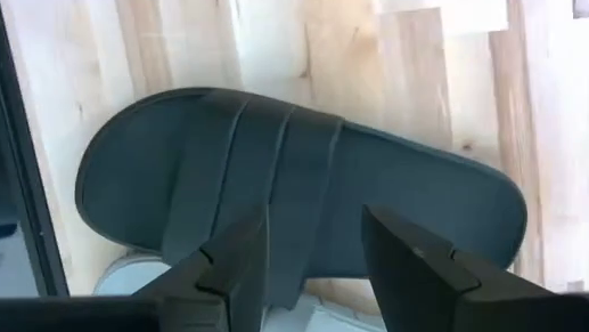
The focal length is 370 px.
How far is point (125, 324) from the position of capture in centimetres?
3.6

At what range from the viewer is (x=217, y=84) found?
238 mm

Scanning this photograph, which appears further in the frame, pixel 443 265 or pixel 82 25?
pixel 82 25

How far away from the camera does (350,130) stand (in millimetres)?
218

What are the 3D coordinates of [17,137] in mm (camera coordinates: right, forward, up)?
(-182, 238, 19)

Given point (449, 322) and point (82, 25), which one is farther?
point (82, 25)

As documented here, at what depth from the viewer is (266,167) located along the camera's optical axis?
8.02 inches

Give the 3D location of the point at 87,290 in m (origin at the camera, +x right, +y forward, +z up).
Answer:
(-0.143, 0.255, -0.085)

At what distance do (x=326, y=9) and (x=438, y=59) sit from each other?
80mm

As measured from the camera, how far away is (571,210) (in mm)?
261

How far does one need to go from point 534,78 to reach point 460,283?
0.781 ft

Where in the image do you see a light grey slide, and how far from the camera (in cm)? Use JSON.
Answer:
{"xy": [142, 274], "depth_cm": 23.7}

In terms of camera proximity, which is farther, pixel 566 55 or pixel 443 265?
pixel 566 55

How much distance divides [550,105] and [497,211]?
0.086 m

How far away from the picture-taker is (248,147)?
0.204m

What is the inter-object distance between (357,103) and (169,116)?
120 millimetres

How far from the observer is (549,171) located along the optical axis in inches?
10.07

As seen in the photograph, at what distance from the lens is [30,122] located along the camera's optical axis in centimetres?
23.7

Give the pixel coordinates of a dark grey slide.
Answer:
(302,205)
